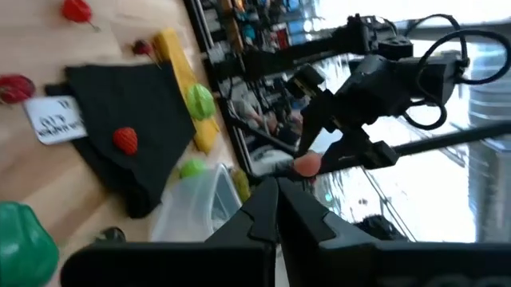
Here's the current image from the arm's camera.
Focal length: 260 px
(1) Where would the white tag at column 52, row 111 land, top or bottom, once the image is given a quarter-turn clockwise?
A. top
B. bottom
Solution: A
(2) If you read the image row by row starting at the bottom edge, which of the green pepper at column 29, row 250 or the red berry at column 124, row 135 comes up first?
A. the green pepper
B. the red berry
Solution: A
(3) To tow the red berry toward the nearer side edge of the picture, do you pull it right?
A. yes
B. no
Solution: B
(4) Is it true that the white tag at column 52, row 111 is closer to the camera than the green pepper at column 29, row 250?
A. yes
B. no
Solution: B
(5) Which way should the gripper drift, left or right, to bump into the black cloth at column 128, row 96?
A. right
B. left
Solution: B
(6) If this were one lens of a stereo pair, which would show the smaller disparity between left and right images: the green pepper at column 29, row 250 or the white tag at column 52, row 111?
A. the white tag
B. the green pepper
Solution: A
